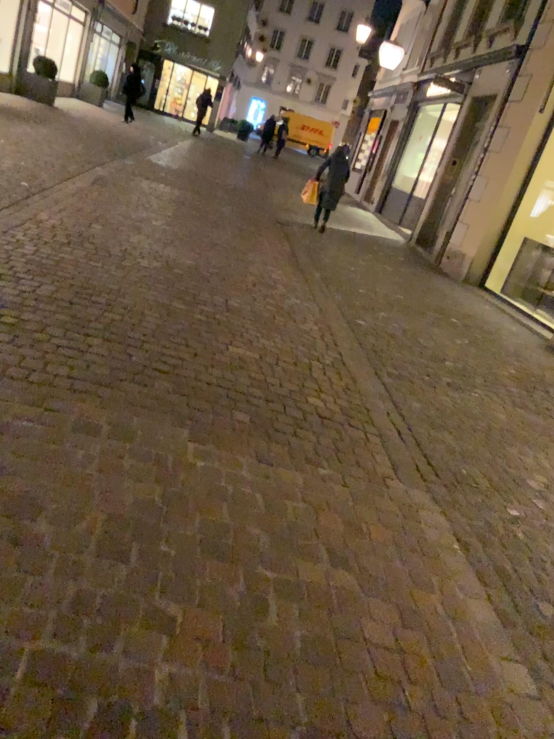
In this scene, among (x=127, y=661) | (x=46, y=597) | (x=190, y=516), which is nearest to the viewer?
(x=127, y=661)

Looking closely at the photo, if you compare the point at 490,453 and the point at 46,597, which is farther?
the point at 490,453

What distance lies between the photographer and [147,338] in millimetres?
3496

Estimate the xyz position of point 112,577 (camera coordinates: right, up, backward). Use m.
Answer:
(-0.46, -0.61, -1.75)

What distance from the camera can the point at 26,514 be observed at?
1873 mm

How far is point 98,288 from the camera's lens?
3.98m

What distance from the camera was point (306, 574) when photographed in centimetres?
205

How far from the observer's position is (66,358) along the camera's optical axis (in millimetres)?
2926

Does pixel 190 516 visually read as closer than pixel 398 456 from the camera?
Yes

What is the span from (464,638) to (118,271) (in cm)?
337

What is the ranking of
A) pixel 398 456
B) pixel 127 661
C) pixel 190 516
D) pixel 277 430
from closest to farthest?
1. pixel 127 661
2. pixel 190 516
3. pixel 277 430
4. pixel 398 456

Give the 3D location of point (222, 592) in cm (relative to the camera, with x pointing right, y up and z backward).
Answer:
(-16, -69, -185)

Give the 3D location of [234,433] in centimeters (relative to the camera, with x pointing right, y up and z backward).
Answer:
(-19, -33, -281)

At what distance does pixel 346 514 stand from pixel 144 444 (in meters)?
0.86

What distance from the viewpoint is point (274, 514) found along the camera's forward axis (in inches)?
91.3

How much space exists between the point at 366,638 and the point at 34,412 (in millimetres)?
1467

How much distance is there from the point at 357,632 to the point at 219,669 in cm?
50

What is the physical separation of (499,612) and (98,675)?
1468mm

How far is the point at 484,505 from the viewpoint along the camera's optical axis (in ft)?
9.84

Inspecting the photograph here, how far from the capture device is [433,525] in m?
2.66

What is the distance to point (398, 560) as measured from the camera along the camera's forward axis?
7.63 ft

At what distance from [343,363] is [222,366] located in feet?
3.73
